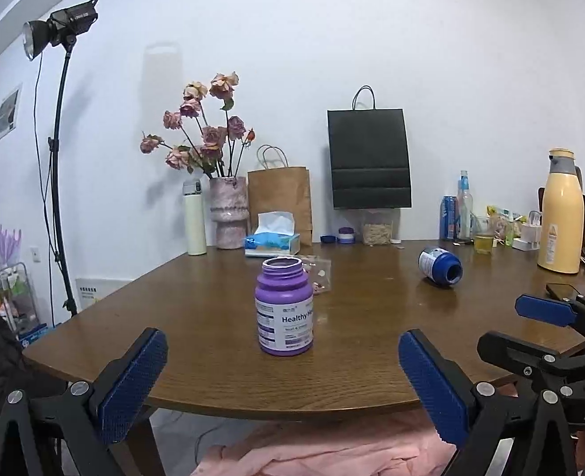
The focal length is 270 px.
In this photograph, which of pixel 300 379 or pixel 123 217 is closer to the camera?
pixel 300 379

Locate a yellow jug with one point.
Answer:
(560, 212)

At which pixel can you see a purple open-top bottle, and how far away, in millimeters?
(284, 308), 265 millimeters

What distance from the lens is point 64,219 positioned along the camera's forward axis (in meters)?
1.034

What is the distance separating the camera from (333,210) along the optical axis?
96.8 cm

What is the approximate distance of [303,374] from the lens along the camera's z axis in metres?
0.245

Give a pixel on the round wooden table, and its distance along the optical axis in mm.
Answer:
(373, 323), 341 mm

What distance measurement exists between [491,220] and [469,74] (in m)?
0.627

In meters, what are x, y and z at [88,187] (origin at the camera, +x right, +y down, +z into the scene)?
(-0.945, -0.249, 1.002)

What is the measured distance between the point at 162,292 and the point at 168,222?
0.609m

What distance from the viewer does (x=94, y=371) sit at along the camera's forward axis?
21.9 cm

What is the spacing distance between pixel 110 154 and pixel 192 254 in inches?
26.11

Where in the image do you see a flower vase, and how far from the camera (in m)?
[231,212], 0.865 m

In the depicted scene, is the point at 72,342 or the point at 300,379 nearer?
the point at 300,379

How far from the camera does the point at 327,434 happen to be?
0.249 meters

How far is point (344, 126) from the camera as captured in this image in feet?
2.643

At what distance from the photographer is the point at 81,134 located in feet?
3.146

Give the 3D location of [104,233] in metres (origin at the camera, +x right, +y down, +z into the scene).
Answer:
(-0.852, -0.030, 1.034)

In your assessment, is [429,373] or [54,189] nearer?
[429,373]

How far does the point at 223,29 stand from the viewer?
0.865 metres

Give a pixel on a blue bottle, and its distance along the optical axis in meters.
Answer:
(440, 266), 0.439 meters

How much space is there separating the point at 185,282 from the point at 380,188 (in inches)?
24.37
